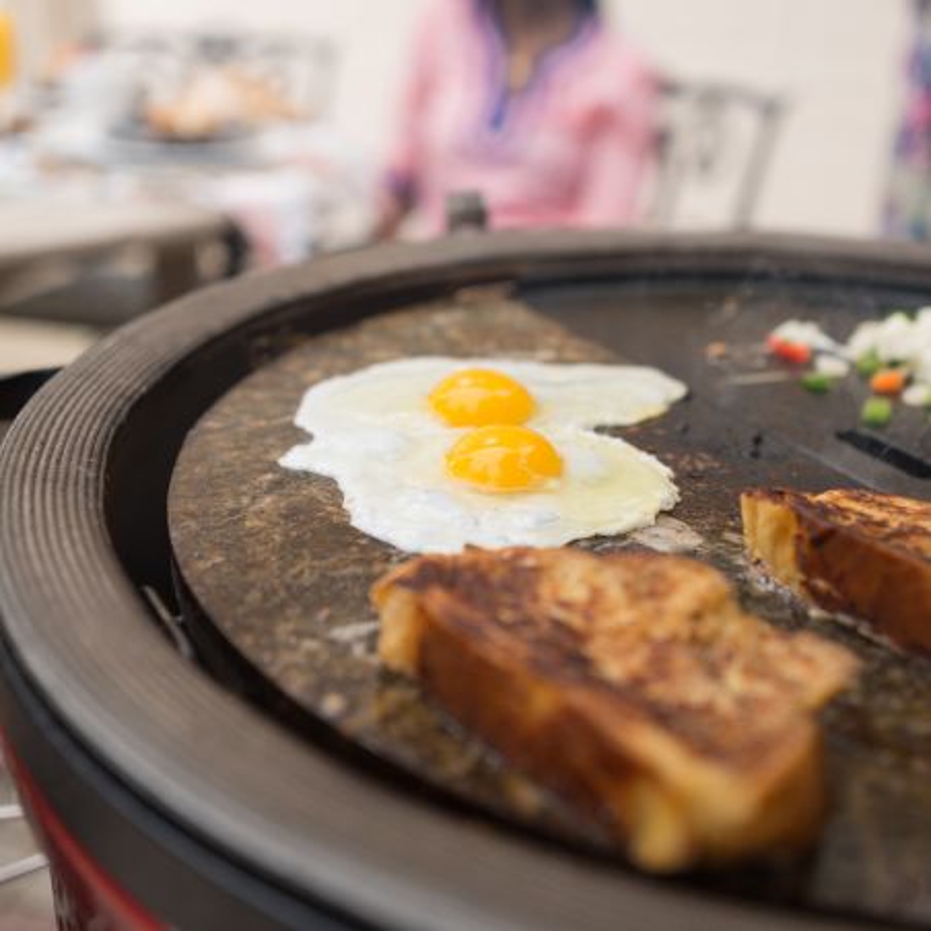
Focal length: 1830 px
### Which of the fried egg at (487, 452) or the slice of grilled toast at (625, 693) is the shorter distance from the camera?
the slice of grilled toast

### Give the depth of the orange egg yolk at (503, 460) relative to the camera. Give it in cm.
57.3 cm

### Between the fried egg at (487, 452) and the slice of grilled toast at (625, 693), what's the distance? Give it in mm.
140 mm

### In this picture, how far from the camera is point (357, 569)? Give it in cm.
54.2 cm

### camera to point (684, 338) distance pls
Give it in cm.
74.4 cm

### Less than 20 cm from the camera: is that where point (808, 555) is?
no

